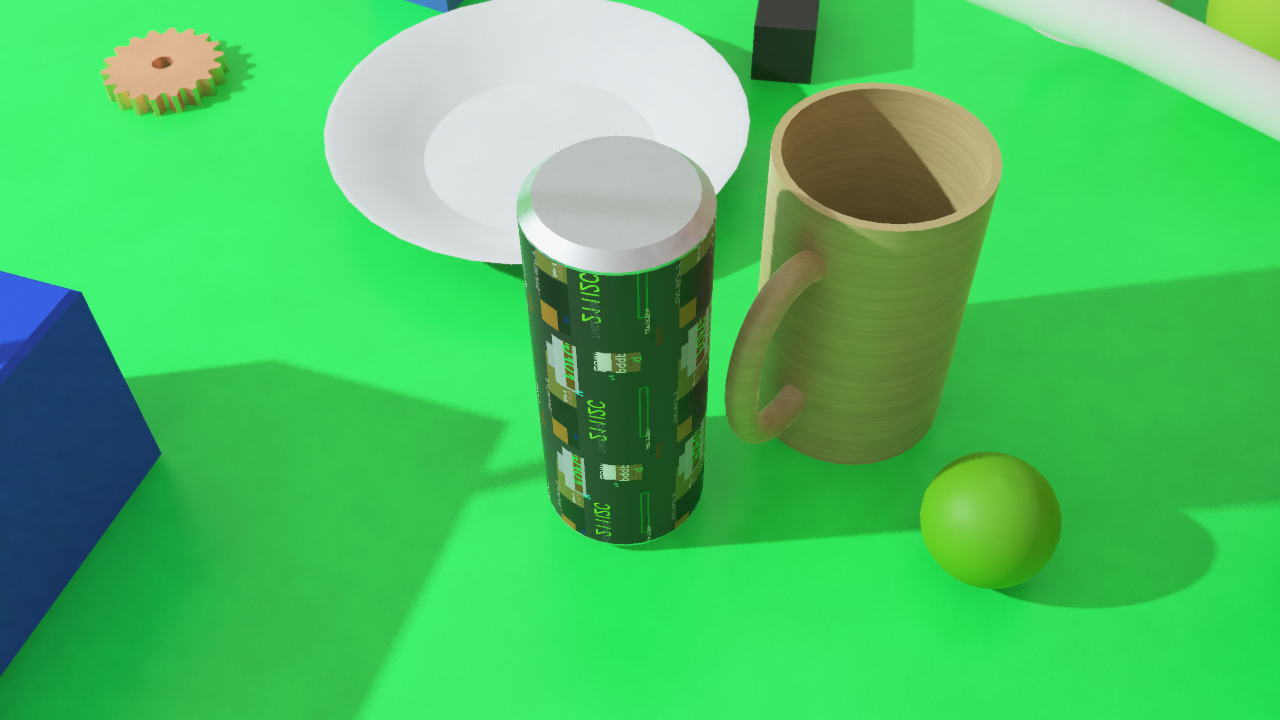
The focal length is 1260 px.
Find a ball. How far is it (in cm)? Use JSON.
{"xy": [990, 520], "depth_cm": 37.5}
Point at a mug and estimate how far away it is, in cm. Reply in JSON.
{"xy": [862, 276], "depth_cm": 36.8}
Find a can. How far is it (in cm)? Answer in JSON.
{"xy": [620, 331], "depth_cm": 33.2}
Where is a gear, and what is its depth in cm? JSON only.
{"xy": [164, 72], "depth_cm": 57.2}
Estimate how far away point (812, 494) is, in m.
0.428
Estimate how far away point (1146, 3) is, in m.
0.141
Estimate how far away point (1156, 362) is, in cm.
46.5
